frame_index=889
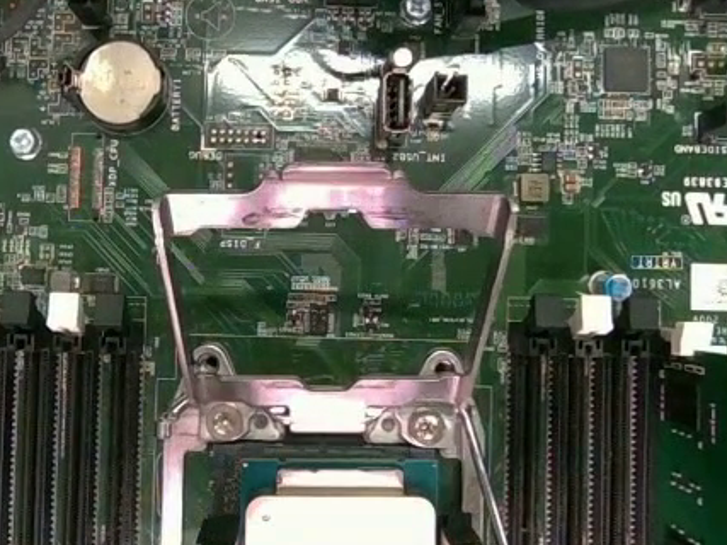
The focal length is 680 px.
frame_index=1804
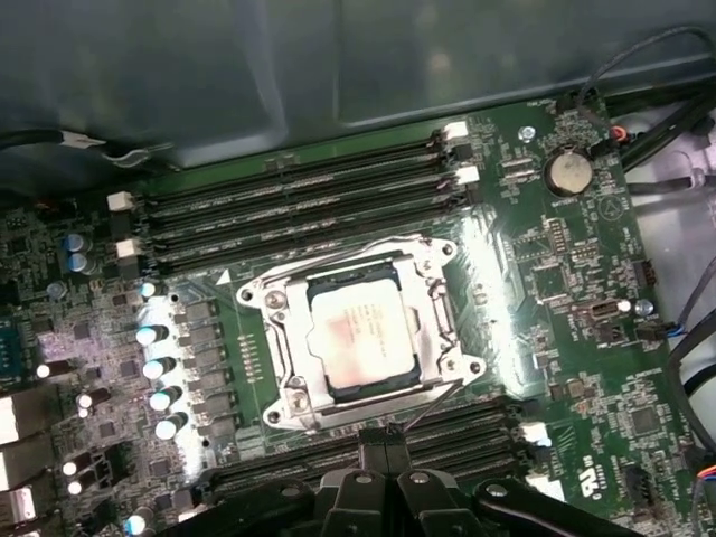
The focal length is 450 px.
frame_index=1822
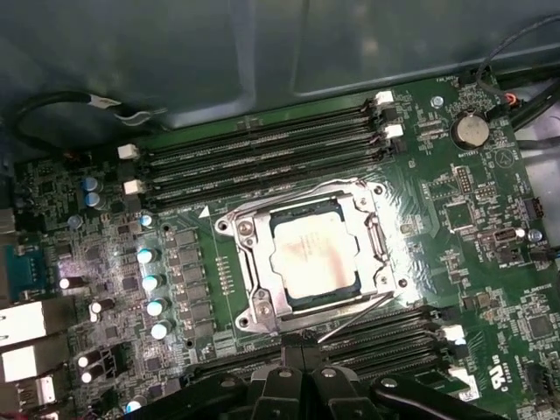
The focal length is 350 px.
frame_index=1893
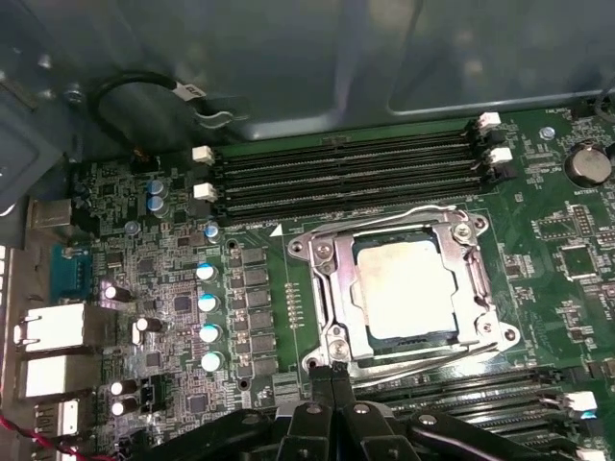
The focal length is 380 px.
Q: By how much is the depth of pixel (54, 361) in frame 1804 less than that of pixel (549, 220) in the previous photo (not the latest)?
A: 37 mm.
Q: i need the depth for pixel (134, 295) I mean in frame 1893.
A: Roughly 184 mm.
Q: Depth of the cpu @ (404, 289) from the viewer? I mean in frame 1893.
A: Roughly 177 mm.
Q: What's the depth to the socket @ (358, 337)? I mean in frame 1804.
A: Roughly 195 mm.
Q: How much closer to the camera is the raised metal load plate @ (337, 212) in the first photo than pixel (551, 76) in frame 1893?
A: 28 mm.
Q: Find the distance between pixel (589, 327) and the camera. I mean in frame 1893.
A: Roughly 180 mm.
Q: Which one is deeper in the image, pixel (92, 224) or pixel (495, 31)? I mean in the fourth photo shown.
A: Pixel (92, 224).
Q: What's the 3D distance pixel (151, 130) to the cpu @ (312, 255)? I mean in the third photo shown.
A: Roughly 119 mm.
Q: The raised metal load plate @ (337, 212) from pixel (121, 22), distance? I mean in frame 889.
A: Roughly 71 mm.
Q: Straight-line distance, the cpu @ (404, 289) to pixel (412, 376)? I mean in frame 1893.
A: Roughly 39 mm.
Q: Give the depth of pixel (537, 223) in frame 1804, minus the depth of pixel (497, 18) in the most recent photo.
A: 62 mm.
